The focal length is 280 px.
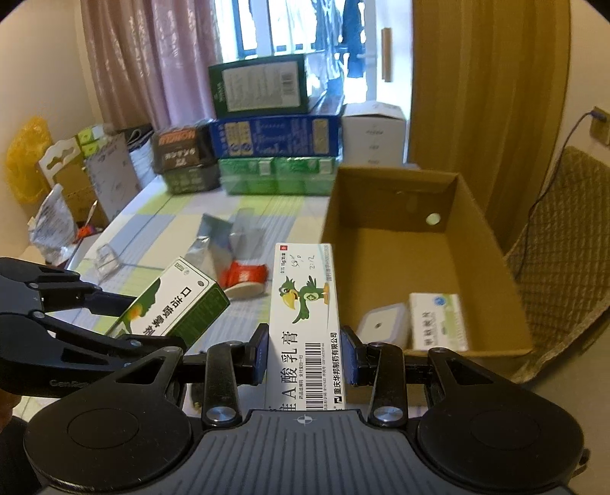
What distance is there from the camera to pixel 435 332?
1.043 ft

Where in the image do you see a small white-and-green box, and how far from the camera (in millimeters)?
[439, 324], 326 millimeters

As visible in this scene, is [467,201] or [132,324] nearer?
[132,324]

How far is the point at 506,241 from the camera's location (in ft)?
2.696

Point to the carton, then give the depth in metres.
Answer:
(385, 202), 0.465 metres

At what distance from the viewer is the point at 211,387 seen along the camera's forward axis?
0.066 metres

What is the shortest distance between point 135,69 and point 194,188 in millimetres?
1353

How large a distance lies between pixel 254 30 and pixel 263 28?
87mm

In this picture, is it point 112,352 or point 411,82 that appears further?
point 411,82

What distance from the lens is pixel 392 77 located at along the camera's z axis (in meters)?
0.783

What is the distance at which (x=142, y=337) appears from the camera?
5.94 inches

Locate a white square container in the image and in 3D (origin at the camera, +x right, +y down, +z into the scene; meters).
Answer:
(381, 328), at (0.087, 0.072, 0.309)

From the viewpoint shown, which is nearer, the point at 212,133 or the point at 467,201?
the point at 467,201

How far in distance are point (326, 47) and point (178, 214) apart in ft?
5.673

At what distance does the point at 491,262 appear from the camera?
11.28 inches

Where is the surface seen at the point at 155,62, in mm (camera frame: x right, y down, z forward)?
(-852, -1154, 1165)

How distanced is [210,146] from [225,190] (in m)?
0.111

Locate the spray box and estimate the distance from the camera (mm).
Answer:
(175,305), 188 mm

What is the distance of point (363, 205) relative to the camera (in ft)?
1.571

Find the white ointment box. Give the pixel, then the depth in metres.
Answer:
(305, 328), 0.135 metres

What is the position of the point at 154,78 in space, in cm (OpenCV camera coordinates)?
(-86.1, -106.5, 121.6)

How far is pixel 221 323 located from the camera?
1.275 ft
